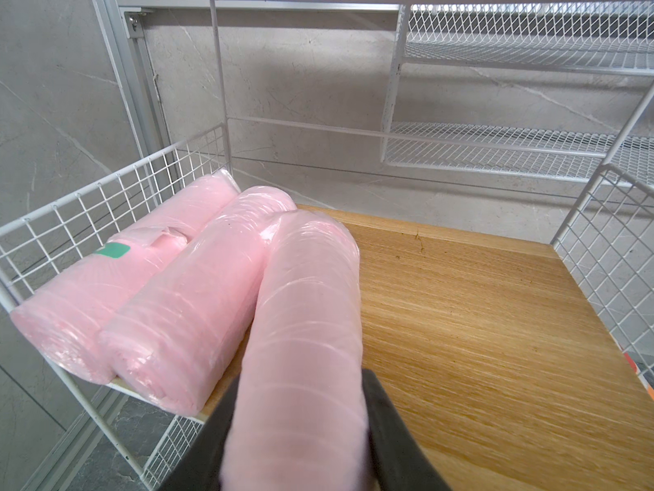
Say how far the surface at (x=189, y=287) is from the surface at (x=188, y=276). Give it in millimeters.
approx. 6 millimeters
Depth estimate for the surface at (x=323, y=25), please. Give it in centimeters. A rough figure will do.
approx. 31 centimeters
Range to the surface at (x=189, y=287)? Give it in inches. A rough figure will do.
approx. 5 inches
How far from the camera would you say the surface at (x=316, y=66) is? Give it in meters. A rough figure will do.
approx. 0.34 meters
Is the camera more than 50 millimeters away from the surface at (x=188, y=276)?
yes
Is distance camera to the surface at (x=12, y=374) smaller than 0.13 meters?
no
